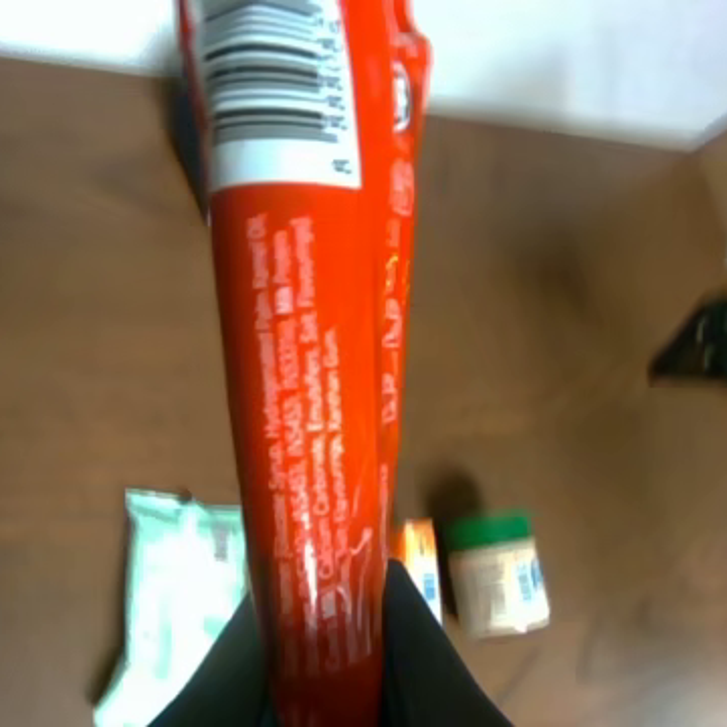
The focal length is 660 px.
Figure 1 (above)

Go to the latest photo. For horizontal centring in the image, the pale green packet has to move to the right.
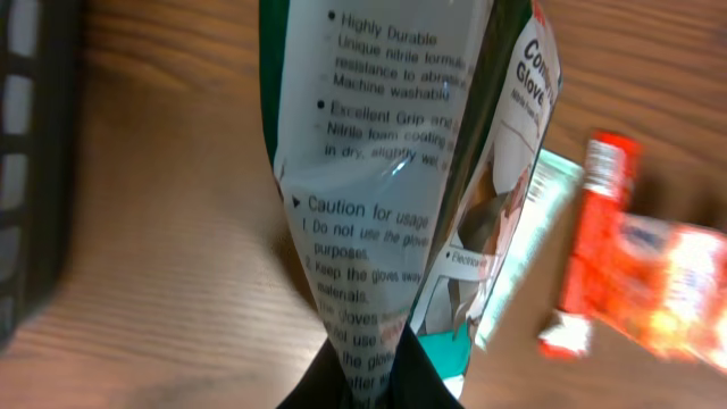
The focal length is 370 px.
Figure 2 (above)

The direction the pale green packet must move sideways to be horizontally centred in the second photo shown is left.
